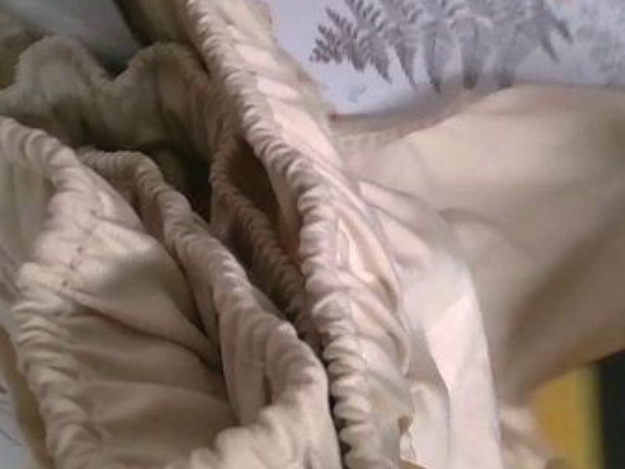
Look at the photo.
(1) The surface at (207, 15) is how far from the camera in centimeters? Digits only.
Solution: 9.7
(2) What's the range from the camera to the surface at (291, 308) in centimeters? Digits only.
Solution: 8.1
(3) how far away is the surface at (110, 397) from the surface at (292, 222)
Give it in centimeters. Digits only.
Solution: 2.8
